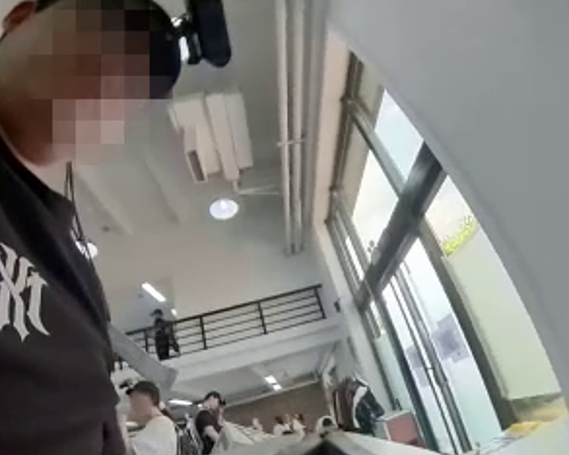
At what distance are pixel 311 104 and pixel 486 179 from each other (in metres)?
3.257

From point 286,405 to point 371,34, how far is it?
7.559 metres

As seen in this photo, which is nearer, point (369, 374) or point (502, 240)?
point (502, 240)

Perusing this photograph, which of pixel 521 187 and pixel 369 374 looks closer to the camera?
pixel 521 187

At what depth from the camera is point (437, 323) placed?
99.86 inches

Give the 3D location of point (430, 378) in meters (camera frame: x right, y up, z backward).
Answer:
(1.567, -1.588, -2.618)

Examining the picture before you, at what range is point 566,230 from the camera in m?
0.927

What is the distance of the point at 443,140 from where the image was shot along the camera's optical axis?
5.582 ft

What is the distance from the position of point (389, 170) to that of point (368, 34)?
1.340m

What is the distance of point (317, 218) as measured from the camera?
19.585ft

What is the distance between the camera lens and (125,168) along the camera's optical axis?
5.647m

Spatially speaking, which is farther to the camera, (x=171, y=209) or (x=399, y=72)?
(x=171, y=209)

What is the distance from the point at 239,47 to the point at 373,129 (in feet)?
7.405

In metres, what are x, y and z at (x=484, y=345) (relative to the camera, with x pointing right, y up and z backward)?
(1.604, -0.893, -1.882)

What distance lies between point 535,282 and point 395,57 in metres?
1.848

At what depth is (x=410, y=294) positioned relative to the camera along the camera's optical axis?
9.874 feet

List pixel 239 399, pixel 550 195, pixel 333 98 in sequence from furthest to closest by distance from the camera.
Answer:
1. pixel 239 399
2. pixel 333 98
3. pixel 550 195

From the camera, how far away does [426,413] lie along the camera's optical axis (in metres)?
2.886

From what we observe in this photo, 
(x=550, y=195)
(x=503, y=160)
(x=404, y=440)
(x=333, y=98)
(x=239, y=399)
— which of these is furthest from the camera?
(x=239, y=399)

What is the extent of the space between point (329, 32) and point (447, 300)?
127.03 inches

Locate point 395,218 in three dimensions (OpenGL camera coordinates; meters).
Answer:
(1.170, 0.118, -2.996)

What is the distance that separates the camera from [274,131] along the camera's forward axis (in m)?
5.277

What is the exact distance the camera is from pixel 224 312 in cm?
625.8
